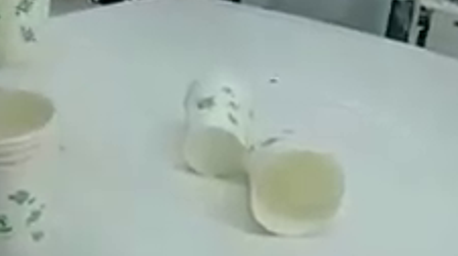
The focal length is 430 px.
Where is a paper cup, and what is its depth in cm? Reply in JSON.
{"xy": [218, 112], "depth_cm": 37.3}
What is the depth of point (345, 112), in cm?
54.9
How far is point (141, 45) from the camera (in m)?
0.756
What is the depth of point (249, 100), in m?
0.416
